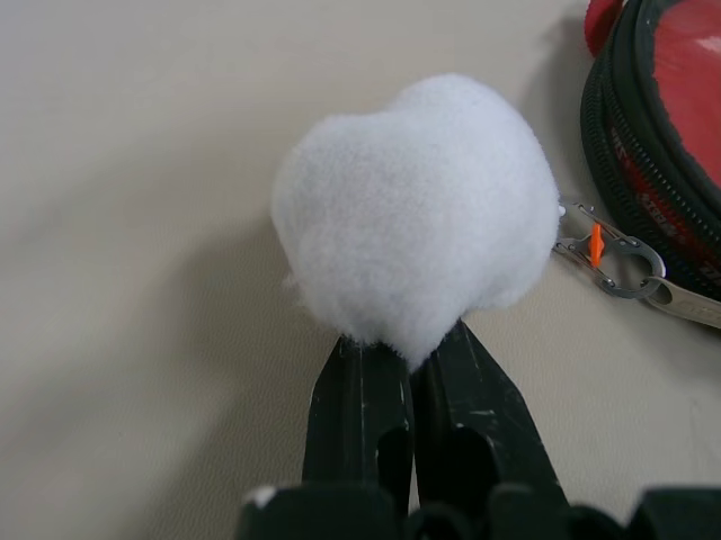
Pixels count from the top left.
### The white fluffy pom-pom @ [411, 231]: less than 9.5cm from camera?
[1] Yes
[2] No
1

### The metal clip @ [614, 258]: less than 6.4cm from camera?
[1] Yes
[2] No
2

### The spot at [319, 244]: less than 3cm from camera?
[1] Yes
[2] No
2

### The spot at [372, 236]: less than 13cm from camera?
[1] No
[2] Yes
2

